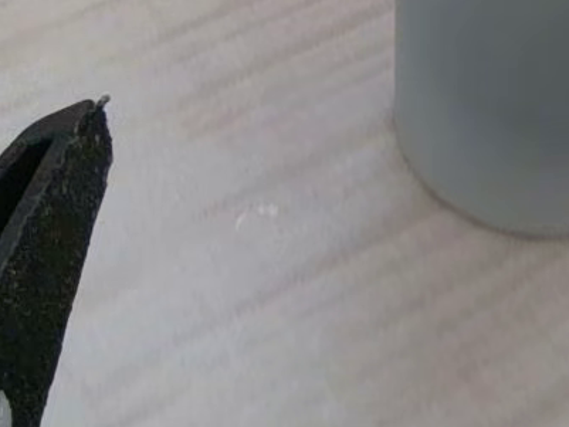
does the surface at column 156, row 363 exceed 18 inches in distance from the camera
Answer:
No.
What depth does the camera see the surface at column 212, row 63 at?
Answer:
Around 9.0 inches.
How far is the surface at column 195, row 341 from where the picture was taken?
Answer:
Around 7.4 inches.
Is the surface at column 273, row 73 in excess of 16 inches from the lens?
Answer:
No.
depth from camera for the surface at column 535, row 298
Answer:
Around 7.6 inches.
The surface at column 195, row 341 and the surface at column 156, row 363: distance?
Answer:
Around 0.3 inches.
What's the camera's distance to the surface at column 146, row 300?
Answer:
Around 7.7 inches.
